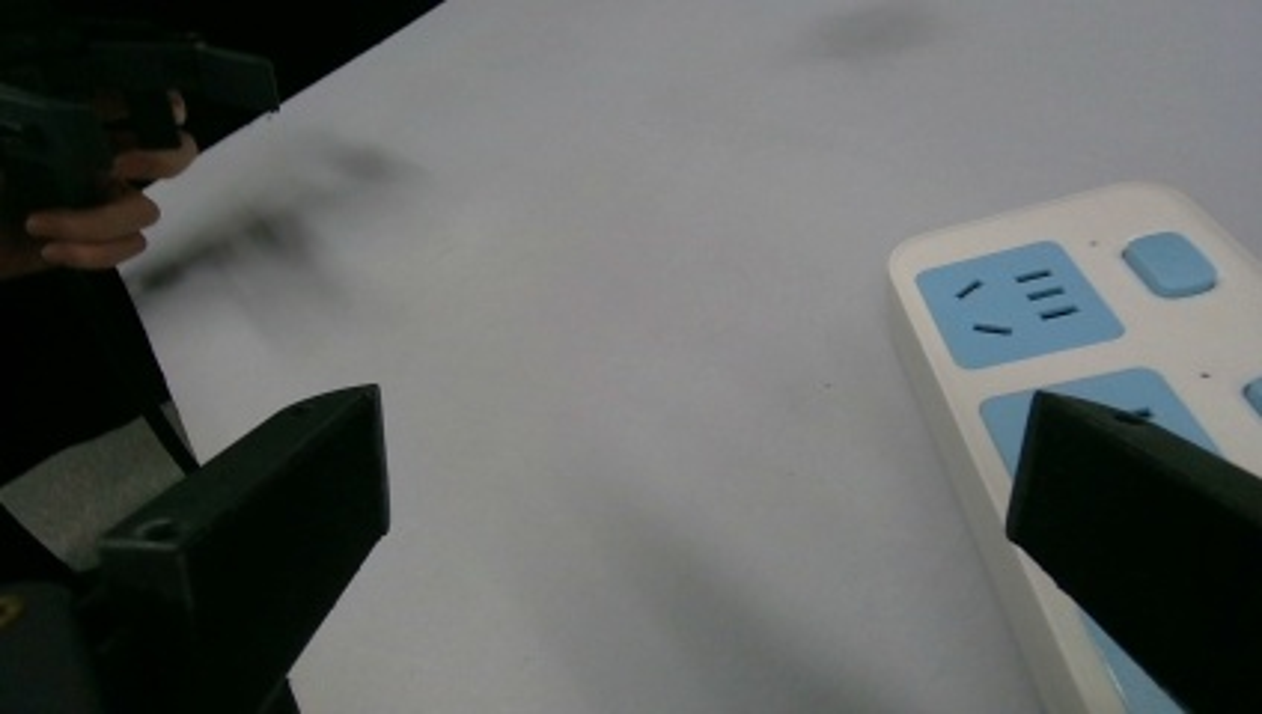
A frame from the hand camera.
The switch — how wide is it in reality? (Unit: millimetres) Reply in plain English.
I'd put it at 17mm.
How far from the camera would you say the switch is? (Unit: millimetres) Reply in plain English.
Looks like 141mm.
